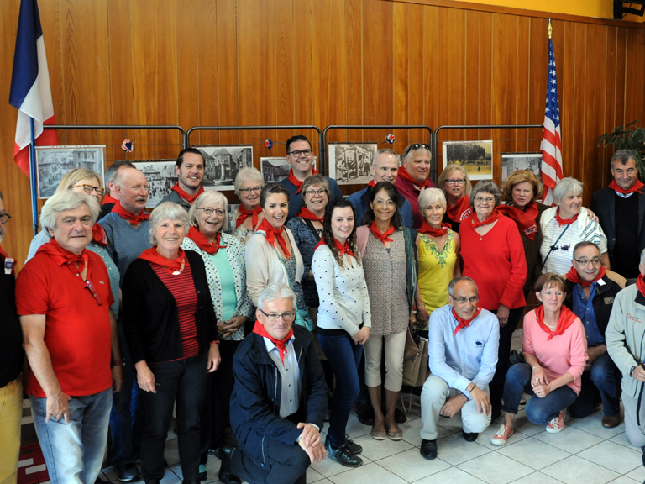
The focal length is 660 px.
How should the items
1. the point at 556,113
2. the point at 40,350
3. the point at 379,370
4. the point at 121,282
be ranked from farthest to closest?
the point at 556,113 > the point at 379,370 > the point at 121,282 > the point at 40,350

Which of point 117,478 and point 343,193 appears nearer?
point 117,478

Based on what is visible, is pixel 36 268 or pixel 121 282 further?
pixel 121 282

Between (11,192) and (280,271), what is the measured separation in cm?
233

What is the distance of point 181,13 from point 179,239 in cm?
276

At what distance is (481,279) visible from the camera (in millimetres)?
4623

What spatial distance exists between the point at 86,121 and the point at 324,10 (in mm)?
2406

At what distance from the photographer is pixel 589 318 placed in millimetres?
4728

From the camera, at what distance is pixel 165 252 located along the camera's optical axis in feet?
11.5

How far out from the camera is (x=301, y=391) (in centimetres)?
358

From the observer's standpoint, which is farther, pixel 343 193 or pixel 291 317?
pixel 343 193

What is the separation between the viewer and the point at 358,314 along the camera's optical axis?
4082 millimetres

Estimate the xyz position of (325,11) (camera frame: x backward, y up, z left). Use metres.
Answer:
(-6.14, 2.13, -0.03)

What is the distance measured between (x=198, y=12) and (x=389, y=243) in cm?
270

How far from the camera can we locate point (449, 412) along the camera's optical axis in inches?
166

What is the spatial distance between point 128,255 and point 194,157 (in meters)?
1.04

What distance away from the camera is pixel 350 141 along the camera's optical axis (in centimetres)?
638

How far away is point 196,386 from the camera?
3597 mm

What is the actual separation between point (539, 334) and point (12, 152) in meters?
4.01

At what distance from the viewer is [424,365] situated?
15.6 ft

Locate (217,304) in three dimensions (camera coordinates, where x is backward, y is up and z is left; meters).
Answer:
(-3.85, -0.36, 0.61)

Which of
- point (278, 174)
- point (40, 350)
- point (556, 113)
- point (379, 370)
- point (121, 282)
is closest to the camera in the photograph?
point (40, 350)

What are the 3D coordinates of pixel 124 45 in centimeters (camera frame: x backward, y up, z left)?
(-527, 155, 156)
